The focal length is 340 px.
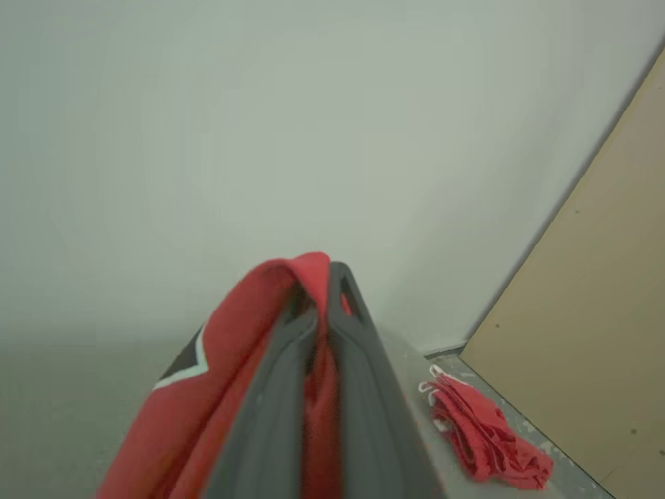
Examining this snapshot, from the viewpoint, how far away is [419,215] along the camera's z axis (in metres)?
0.781

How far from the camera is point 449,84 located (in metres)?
0.641

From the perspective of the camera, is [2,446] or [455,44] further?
[455,44]

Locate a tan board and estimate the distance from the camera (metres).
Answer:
(650, 277), 0.897 metres

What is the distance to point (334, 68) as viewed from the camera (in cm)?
49.7

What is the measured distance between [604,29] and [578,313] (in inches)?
30.34

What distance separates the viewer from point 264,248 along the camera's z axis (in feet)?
1.846

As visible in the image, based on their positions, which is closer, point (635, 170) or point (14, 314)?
point (14, 314)

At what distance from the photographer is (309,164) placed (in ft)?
1.787

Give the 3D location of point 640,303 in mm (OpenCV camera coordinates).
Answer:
(848, 150, 911)

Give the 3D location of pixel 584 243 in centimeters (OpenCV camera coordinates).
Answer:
(76.5, -1.8, 102.1)

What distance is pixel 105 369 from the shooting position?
13.42 inches

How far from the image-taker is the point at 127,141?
0.377 metres

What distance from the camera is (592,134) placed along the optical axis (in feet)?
3.588

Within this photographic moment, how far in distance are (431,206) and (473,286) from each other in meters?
0.484

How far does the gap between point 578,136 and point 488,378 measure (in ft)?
2.852

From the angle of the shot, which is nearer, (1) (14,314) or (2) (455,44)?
(1) (14,314)

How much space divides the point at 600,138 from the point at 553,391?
84.4 centimetres
